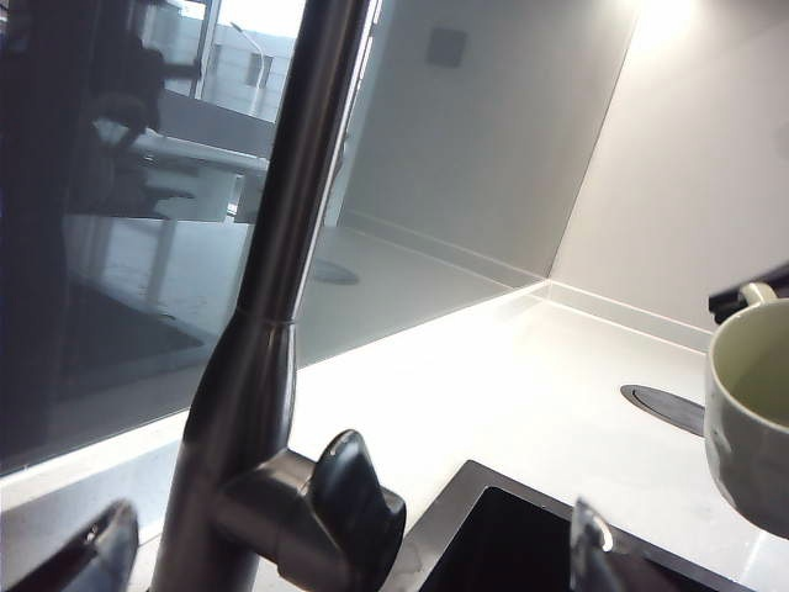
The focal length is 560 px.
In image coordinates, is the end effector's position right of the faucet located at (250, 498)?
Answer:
yep
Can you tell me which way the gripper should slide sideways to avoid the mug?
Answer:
left
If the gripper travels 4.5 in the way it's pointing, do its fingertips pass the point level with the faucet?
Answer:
yep
